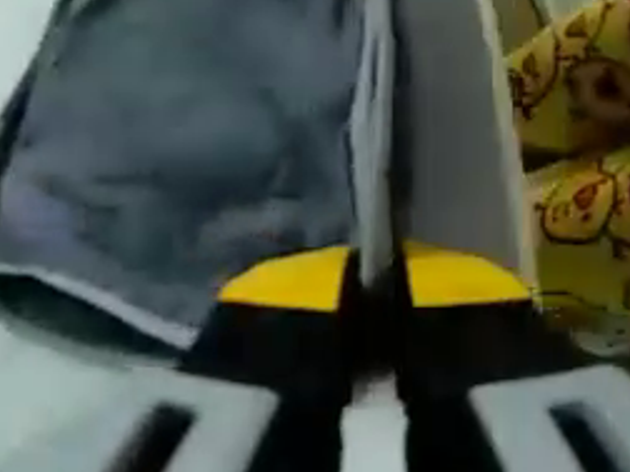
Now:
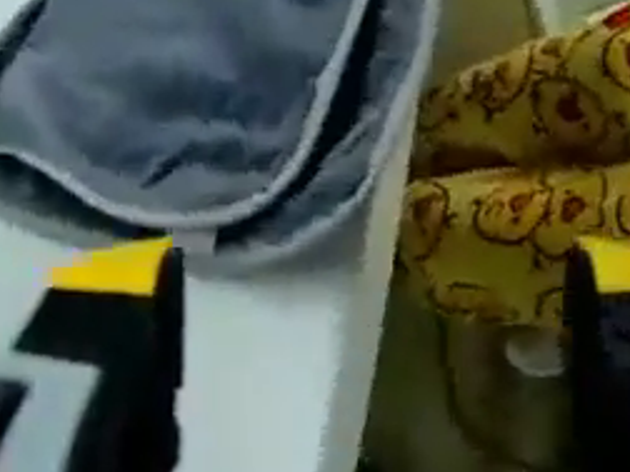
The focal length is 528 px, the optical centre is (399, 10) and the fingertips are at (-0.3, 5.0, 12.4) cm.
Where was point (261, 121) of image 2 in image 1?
[313, 191]
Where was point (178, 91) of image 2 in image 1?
[203, 169]
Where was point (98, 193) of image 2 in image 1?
[144, 310]
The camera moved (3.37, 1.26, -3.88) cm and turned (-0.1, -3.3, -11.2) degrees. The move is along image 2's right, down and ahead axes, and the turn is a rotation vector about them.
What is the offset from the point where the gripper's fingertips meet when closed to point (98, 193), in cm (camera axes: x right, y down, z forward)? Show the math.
Same point in image 1: (144, 310)
Lens distortion: too large to triangulate
Depth by eye ~ 18.4 cm
Right of the camera ~ -12.5 cm
Down from the camera ~ 7.6 cm
Offset = (right, down, depth) - fingertips = (-12.5, 7.6, 18.4) - (-0.3, 5.0, 12.4) = (-12.2, 2.6, 6.0) cm
Between the fingers? no
